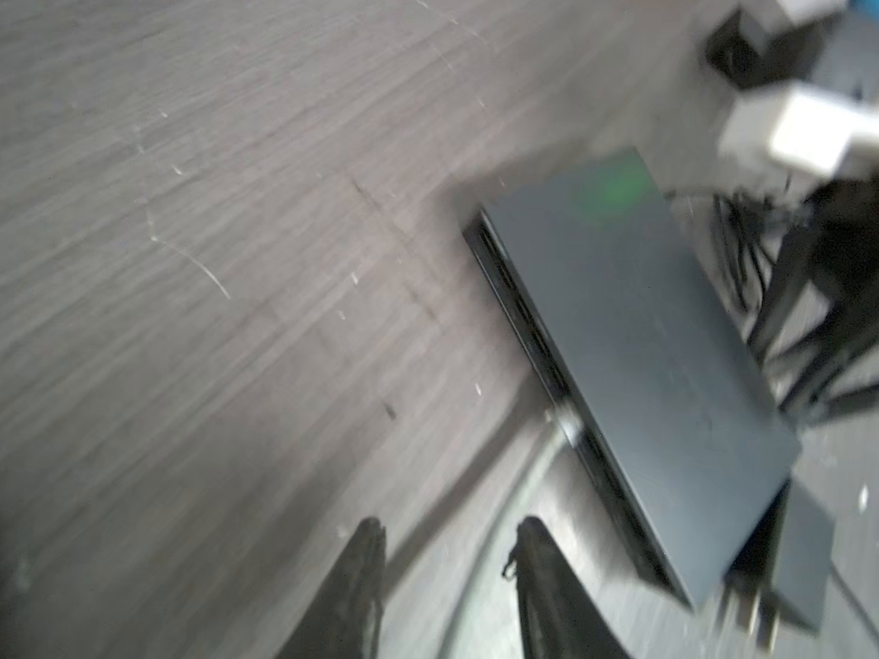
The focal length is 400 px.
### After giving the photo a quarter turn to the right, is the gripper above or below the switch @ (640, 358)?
above

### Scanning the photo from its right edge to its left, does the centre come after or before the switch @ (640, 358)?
after

